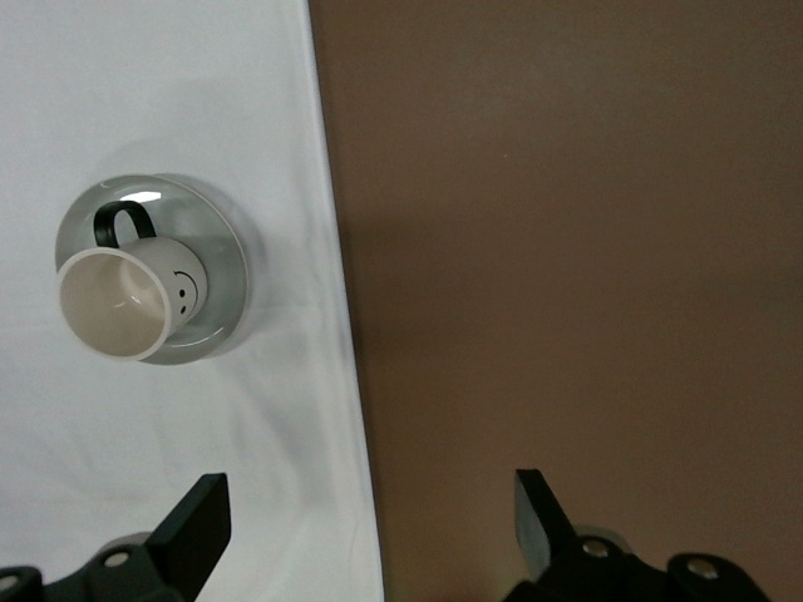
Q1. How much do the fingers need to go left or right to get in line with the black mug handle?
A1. About 22.8cm left, I think.

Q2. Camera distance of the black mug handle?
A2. About 38.7cm.

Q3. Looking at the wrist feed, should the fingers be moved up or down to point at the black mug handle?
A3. Move up in the image.

